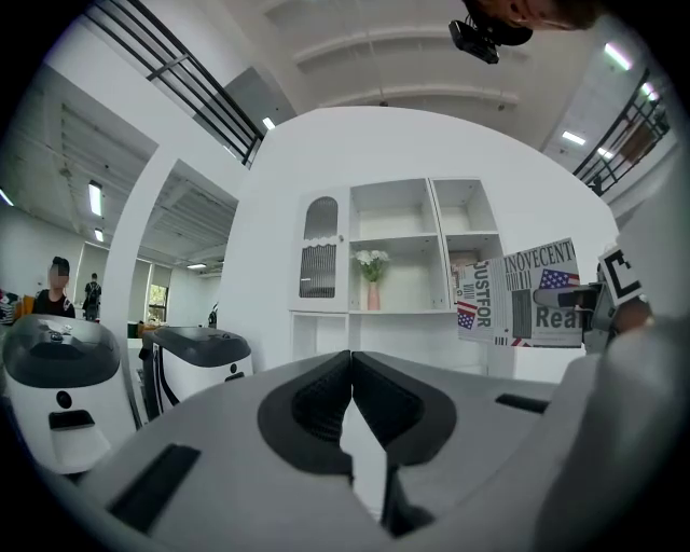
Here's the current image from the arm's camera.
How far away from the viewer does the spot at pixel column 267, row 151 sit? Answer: 61.8 inches.
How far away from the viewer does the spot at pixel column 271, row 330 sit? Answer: 39.4 inches.
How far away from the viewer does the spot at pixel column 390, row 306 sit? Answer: 32.9 inches.
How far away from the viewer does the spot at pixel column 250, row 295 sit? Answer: 44.2 inches.
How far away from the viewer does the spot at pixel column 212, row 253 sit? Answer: 127.5 inches.
